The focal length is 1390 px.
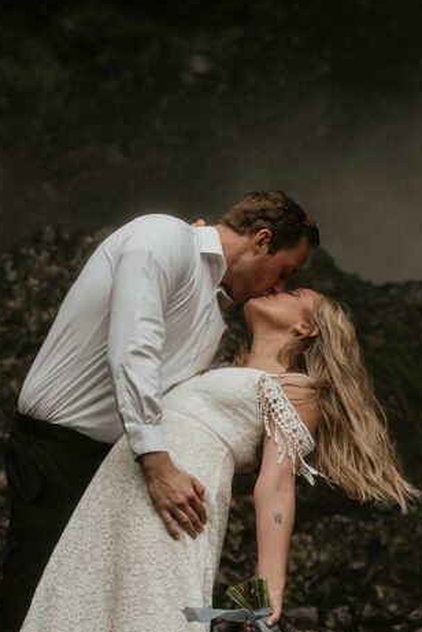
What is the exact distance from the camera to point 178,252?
4.45m

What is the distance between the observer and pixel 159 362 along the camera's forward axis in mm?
4288

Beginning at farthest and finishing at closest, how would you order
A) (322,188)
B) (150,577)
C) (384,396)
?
(322,188) > (384,396) > (150,577)

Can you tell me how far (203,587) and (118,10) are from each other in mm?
11068

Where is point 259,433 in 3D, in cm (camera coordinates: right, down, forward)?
(16, 39, 462)

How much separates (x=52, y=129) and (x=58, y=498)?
10165 mm

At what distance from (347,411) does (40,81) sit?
10491 mm

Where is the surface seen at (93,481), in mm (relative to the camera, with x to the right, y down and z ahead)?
(-377, 533, 4466)

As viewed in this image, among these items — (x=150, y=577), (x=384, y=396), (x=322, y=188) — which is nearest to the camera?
(x=150, y=577)

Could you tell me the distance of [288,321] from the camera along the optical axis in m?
4.87

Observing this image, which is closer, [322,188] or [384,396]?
[384,396]

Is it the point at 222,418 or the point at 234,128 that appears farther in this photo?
the point at 234,128

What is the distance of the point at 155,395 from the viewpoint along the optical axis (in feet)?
14.0

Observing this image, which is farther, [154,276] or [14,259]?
[14,259]

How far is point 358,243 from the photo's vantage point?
46.5ft

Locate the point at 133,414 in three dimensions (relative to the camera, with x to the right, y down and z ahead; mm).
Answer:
(-237, 302, 4263)

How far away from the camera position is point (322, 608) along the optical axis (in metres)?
7.91

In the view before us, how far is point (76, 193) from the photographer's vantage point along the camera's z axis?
1431 centimetres

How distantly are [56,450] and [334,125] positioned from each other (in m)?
10.5

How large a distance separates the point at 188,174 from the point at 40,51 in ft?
6.81

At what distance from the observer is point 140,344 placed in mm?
4272

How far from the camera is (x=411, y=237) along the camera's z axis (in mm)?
14351

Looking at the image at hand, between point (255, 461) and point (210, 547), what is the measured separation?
40cm
